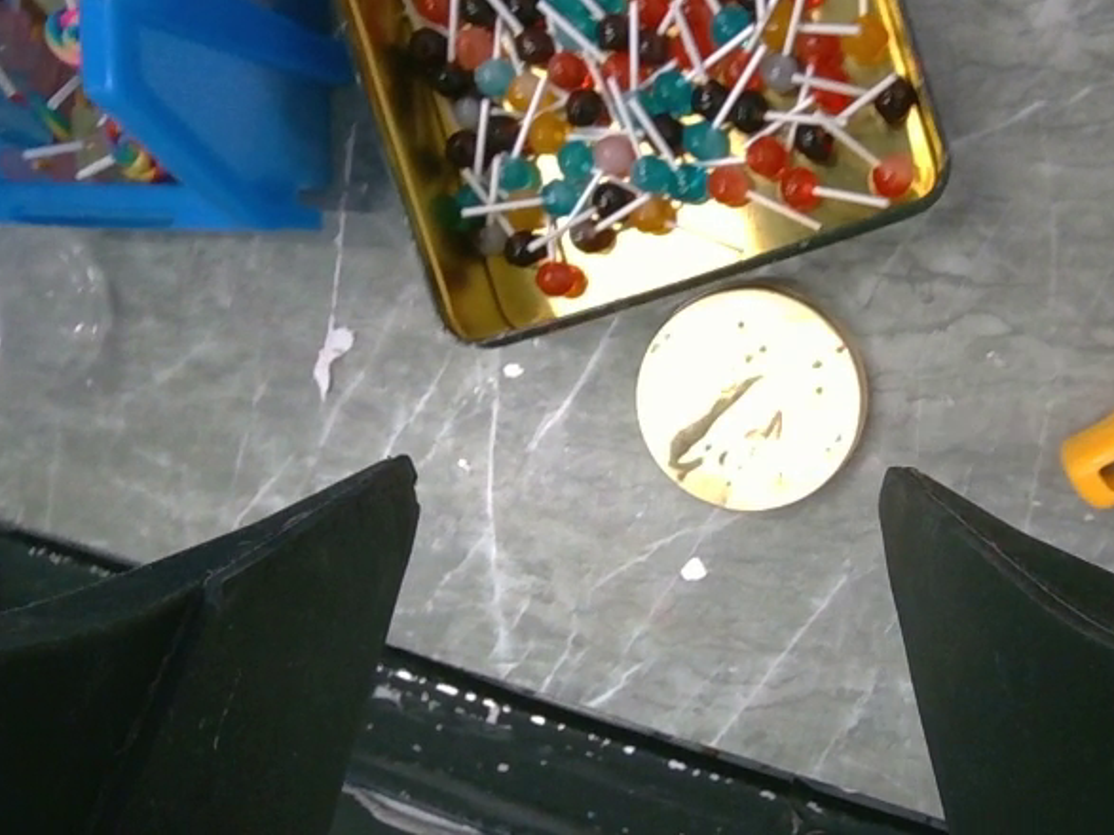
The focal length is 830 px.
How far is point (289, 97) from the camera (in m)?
0.300
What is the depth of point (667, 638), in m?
0.331
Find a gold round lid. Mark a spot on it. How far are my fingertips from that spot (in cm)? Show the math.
Where the fingertips would meet: pixel (643, 479), depth ≈ 14.9 cm
Gold round lid: pixel (752, 380), depth ≈ 29.8 cm
Forward = object depth - fingertip depth = 29.8 - 14.9 = 14.9 cm
Right of the fingertips ≈ 3.4 cm
Down from the fingertips ≈ -1.7 cm
Distance = √(forward² + right² + down²) = √(14.9² + 3.4² + (-1.7)²) = 15.4 cm
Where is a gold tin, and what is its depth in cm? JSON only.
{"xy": [724, 241], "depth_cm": 29.8}
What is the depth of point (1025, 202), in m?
0.279
